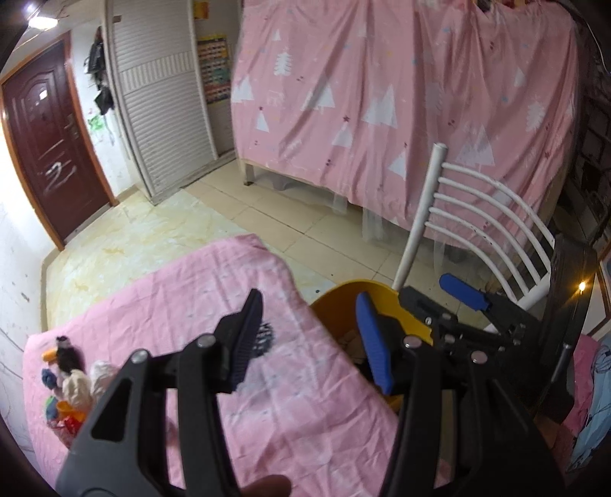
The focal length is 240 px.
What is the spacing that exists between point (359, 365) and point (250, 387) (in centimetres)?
35.7

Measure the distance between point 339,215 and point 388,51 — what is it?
1.064m

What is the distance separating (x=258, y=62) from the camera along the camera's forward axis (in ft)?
3.796

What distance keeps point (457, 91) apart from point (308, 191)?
122.6 centimetres

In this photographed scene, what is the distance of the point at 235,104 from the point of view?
140.5cm

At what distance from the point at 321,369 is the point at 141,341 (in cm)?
22.2

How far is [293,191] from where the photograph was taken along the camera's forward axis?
1.740 m

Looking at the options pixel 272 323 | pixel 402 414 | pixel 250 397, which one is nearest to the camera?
pixel 402 414

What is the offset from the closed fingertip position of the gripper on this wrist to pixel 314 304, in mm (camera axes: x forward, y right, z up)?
(257, 9, -71)

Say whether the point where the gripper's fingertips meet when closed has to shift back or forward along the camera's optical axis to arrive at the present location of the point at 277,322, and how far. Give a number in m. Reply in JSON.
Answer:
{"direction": "forward", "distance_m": 0.116}

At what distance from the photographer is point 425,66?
0.736m

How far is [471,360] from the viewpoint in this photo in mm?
63

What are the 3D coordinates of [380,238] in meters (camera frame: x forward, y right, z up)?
(1.310, 0.405, 0.017)

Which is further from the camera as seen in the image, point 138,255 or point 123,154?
point 123,154

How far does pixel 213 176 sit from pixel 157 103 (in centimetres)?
90.2

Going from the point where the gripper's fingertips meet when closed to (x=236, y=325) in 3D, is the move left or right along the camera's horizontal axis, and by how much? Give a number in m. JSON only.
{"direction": "left", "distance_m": 0.030}

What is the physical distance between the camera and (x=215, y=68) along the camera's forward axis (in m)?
1.605

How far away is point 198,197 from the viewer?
1802mm

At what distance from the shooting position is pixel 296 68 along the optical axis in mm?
1073

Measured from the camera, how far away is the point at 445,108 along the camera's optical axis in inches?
32.70

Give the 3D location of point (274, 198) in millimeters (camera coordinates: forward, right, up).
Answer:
(1726, -257, 321)

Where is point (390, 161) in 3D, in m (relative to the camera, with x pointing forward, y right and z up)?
(1.054, 0.394, 0.387)

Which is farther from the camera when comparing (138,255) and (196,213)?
(196,213)

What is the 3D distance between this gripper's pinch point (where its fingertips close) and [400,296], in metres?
0.086

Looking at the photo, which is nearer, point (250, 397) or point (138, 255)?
point (250, 397)

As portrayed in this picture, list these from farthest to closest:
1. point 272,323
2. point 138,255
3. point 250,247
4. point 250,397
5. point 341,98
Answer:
point 138,255, point 341,98, point 250,247, point 272,323, point 250,397

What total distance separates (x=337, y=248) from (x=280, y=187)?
728mm
